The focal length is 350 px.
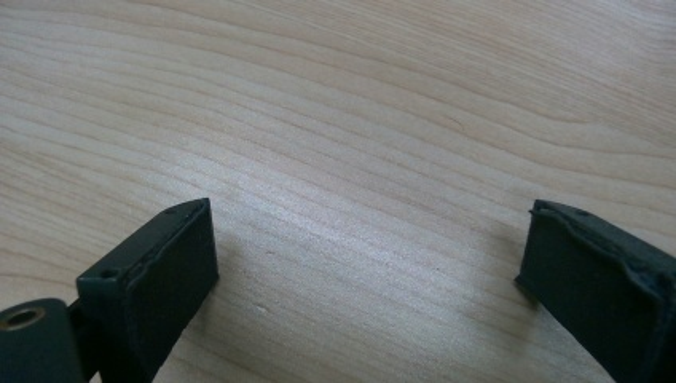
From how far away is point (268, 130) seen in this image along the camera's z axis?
0.12 metres

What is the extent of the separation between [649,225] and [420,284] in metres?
0.07

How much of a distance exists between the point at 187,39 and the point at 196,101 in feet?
0.10

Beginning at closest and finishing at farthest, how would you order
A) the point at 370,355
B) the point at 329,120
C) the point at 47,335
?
the point at 47,335 → the point at 370,355 → the point at 329,120

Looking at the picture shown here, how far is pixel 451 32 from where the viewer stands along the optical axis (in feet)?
0.43

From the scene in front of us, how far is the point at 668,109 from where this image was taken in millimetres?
117

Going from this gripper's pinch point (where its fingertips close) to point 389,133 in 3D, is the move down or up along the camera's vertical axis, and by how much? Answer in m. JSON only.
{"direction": "up", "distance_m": 0.026}

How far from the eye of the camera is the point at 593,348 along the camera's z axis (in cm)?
6.5

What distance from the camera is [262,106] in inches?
4.71

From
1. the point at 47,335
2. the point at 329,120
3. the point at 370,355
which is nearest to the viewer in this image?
the point at 47,335

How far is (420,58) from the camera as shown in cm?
12.6

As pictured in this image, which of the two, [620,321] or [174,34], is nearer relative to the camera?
[620,321]

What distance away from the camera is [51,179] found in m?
0.11

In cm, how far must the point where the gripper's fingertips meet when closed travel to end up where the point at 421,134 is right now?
3.2

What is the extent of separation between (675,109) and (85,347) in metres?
0.17

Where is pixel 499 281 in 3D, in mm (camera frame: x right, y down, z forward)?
(46, 25, 97)

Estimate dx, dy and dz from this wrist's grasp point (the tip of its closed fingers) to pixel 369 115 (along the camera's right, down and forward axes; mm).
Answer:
(2, -32, 5)

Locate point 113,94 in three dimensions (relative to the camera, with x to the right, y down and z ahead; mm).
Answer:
(-79, -34, 122)

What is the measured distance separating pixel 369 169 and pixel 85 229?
0.291ft

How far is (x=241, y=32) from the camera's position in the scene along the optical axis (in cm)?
13.2

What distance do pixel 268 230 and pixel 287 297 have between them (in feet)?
0.07

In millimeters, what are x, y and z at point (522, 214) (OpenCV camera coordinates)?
(56, 7, 104)

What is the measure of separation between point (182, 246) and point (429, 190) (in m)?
0.07

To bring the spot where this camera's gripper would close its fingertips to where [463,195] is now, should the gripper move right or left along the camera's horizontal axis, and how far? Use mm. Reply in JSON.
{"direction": "right", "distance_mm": 30}

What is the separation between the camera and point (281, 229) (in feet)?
0.34

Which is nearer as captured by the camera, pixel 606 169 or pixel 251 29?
pixel 606 169

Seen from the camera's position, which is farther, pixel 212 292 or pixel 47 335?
pixel 212 292
